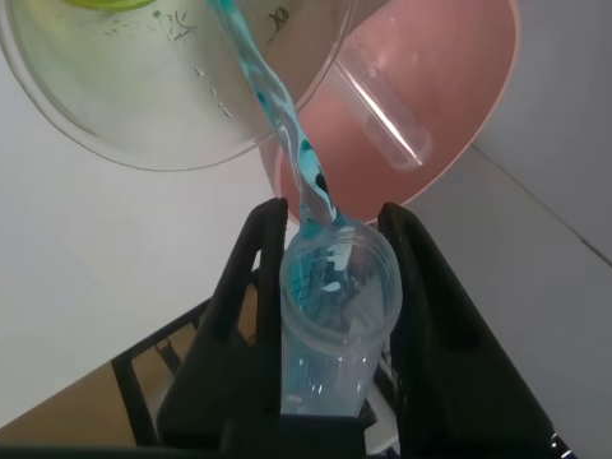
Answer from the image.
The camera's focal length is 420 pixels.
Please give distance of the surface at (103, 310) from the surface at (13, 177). It comes to 14.6cm.
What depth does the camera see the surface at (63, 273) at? I'd estimate 26.4cm.
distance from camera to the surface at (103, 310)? That's 31.5cm.
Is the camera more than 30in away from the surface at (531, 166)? No.
